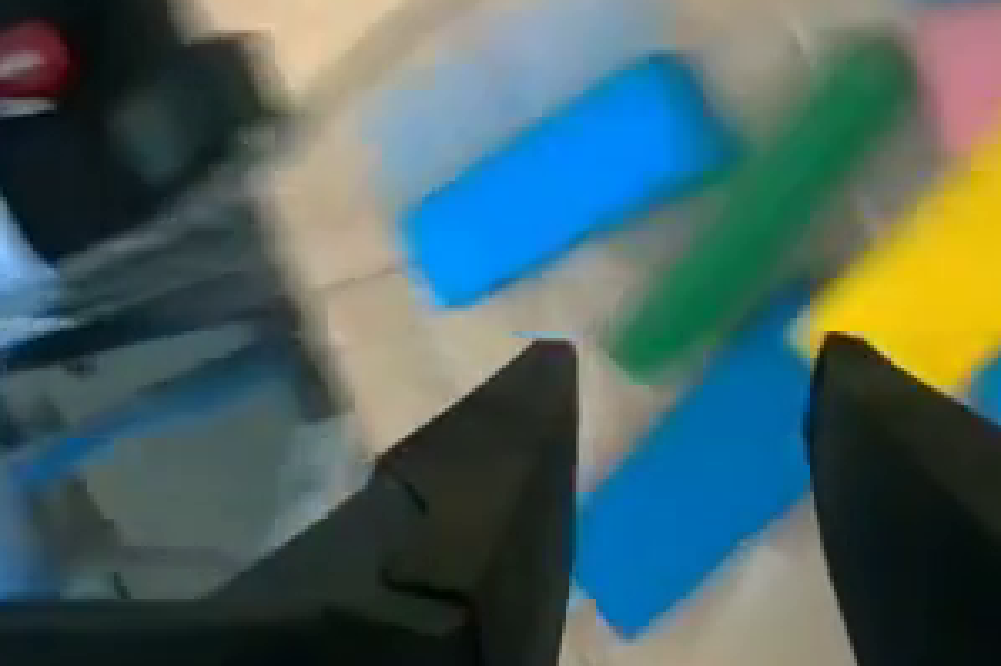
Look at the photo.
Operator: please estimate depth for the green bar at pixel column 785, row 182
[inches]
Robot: About 7.7 in.
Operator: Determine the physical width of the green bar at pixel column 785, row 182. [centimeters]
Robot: About 1.7 cm.
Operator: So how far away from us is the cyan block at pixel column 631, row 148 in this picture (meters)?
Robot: About 0.208 m.
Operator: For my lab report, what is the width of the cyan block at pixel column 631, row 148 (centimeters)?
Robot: About 2.5 cm.
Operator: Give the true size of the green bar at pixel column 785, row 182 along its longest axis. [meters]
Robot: About 0.080 m.
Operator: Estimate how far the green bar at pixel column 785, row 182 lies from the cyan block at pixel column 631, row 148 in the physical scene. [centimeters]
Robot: About 3.1 cm.
